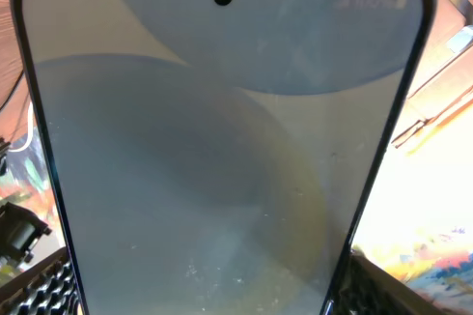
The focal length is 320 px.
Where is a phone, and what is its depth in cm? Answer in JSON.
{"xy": [213, 153], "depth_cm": 7.2}
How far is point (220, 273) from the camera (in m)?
0.09
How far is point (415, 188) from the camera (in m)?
1.00
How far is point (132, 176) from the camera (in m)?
0.08
